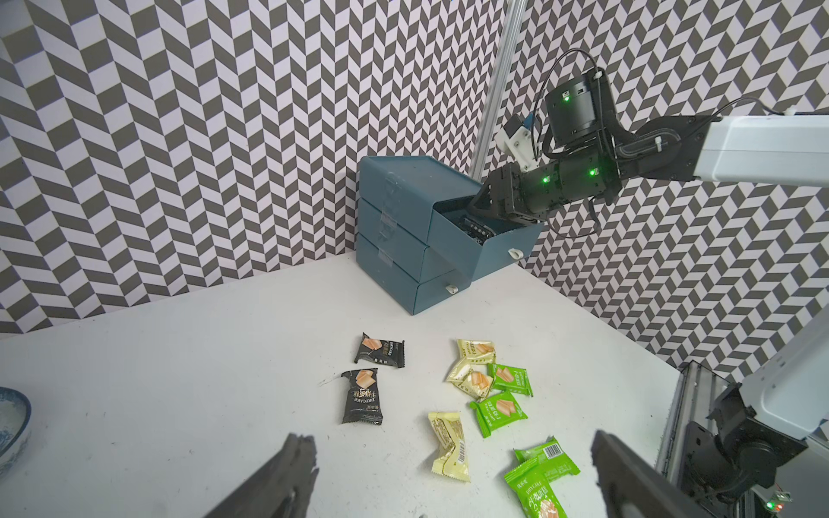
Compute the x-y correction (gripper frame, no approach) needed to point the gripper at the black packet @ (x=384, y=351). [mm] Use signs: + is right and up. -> (-84, -244)
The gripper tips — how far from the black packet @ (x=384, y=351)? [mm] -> 409
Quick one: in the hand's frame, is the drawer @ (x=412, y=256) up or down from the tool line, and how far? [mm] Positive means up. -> -124
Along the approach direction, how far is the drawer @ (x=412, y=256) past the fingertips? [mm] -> 418
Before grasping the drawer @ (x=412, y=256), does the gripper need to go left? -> yes
